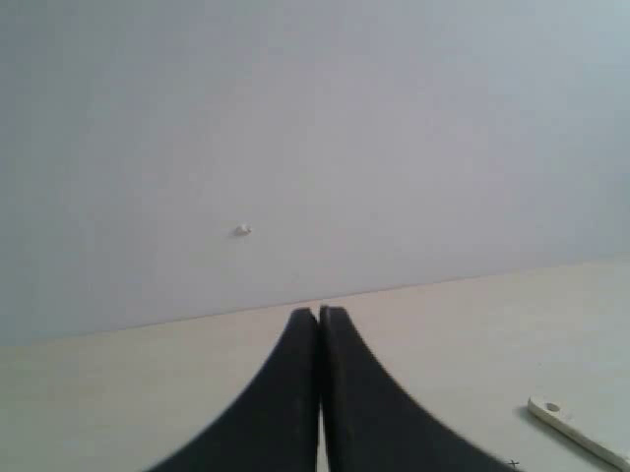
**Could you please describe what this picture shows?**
A dark, pointed gripper is seen over a pale, mostly bare surface with a plain greyish wall behind it and a long, light-coloured object at the lower right.

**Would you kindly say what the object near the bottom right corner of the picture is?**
A long, pale object with a rounded end

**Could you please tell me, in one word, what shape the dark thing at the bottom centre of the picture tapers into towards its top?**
Point

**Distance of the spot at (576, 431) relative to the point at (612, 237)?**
around 559 mm

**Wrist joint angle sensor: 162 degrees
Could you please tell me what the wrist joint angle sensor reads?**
162 degrees

